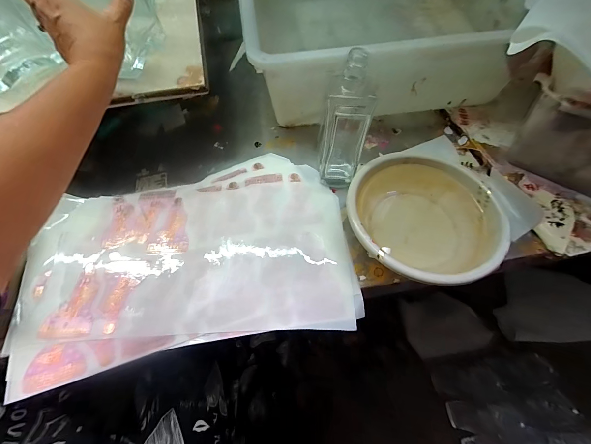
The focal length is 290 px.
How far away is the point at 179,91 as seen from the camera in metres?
0.393

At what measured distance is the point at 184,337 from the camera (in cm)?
34.1

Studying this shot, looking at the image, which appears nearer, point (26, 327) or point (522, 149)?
point (26, 327)

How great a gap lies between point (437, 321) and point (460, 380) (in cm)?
29.0

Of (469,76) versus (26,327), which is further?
(469,76)

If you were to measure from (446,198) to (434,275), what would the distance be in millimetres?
149

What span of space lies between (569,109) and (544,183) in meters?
0.131

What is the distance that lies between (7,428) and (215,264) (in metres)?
0.337

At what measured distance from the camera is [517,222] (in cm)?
42.1

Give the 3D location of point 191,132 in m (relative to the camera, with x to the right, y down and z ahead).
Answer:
(-0.193, -0.165, 0.528)

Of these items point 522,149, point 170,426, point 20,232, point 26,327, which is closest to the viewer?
point 20,232

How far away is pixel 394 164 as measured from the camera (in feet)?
1.340

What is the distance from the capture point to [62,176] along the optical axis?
269mm

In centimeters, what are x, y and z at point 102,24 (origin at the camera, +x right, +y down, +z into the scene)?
(-20.5, -21.0, 30.4)

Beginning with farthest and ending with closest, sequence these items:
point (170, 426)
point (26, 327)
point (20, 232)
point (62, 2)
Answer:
1. point (170, 426)
2. point (26, 327)
3. point (62, 2)
4. point (20, 232)

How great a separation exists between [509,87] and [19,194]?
74.3 centimetres

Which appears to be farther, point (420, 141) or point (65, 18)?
point (420, 141)

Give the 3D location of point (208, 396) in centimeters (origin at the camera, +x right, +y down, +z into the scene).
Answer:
(-12.6, 25.4, 41.6)

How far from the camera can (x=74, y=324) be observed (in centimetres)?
34.8

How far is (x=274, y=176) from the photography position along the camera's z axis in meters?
0.456

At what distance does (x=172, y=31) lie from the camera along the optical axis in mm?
463

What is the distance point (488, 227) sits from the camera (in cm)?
36.4

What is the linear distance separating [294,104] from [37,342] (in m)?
0.469
